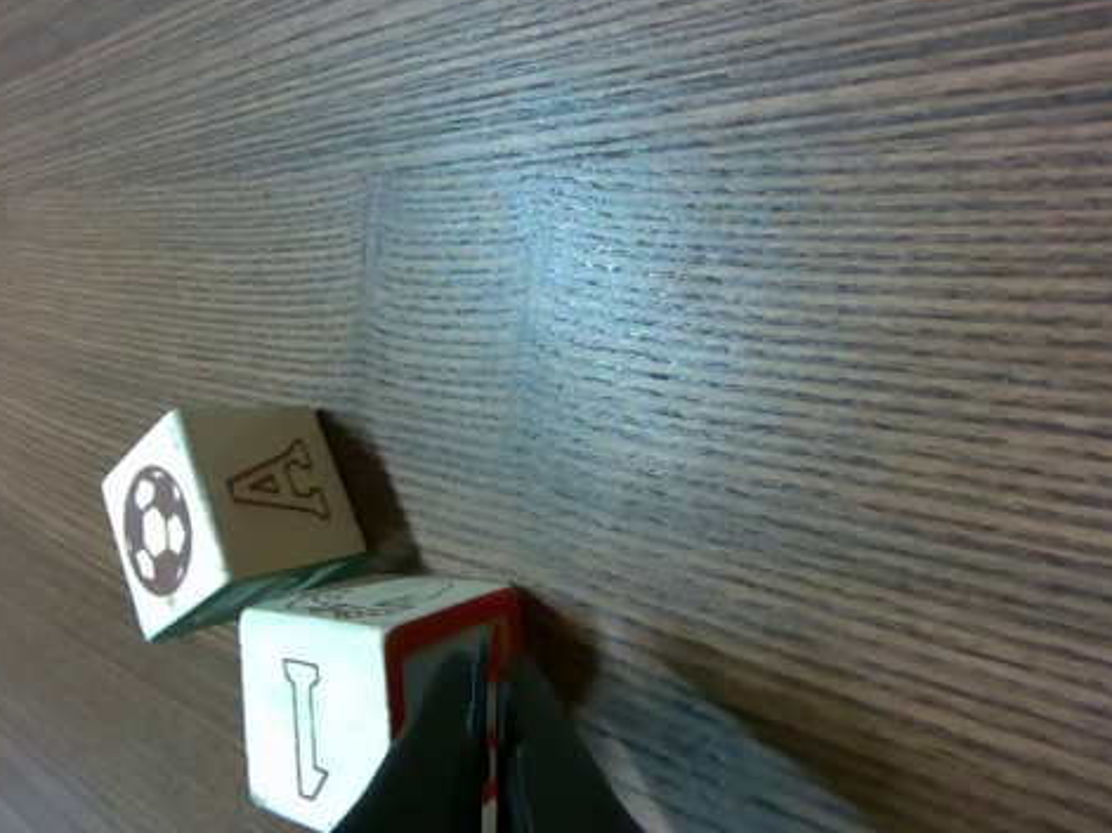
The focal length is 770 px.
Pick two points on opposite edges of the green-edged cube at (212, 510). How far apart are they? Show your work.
Real size ≈ 4.0 cm
Opposite edges: (117, 546), (334, 466)
Size in the image = √((334 − 117)² + (546 − 466)²) = 231 px
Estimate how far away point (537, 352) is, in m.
0.117
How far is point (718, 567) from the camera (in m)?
0.100
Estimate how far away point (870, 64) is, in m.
0.089
